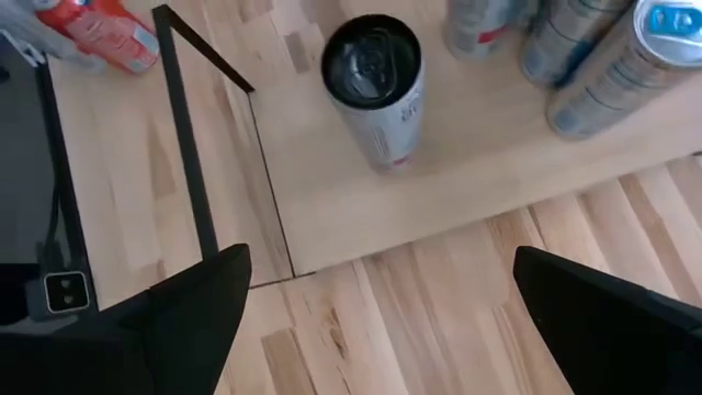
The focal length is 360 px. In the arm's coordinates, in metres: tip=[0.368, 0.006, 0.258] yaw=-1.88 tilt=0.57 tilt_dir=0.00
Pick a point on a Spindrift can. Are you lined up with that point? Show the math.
Spindrift can: at (374, 66)
Going straight down, the gripper lands at: (418, 260)
Error right in the image ≈ -0.014 m
Error up in the image ≈ 0.104 m
Image right, in the arm's axes = (cos(yaw), sin(yaw)) = (cos(-1.88), sin(-1.88)) = (-0.304, -0.953)
Image up, in the arm's axes = (-sin(yaw), cos(yaw)) = (0.953, -0.304)
Move = error right × image right + error up × image up = -0.014 × (-0.304, -0.953) + 0.104 × (0.953, -0.304) = (0.103, -0.018) m
New position = tip + move = (0.368, 0.006) + (0.103, -0.018) = (0.471, -0.012) m
Distance to move = √(0.103² + (-0.018)²) = 0.105 m
Lined up (within 0.02 m)? 0.105 ≥ 0.02, so no
